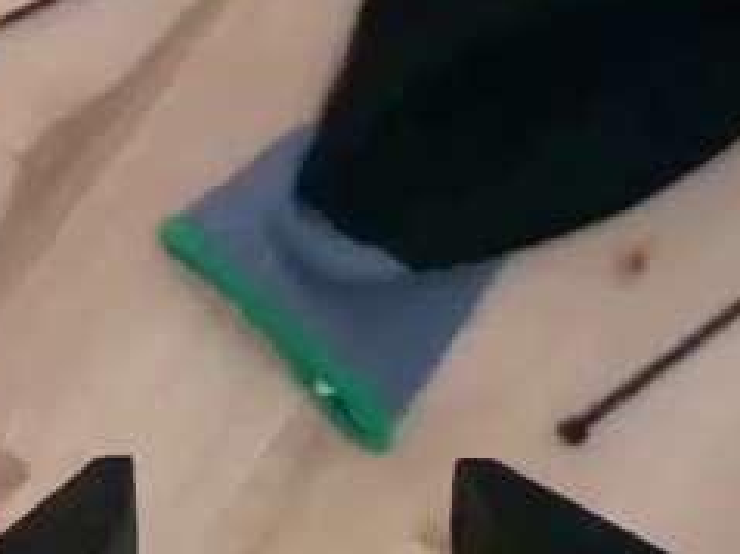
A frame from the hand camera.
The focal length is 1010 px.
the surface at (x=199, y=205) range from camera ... 267mm
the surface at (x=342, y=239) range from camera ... 260mm
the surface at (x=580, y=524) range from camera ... 88mm
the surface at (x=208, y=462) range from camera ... 259mm
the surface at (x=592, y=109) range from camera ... 285mm
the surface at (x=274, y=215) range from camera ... 259mm
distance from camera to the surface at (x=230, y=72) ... 279mm
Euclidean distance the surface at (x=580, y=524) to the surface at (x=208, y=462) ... 183mm
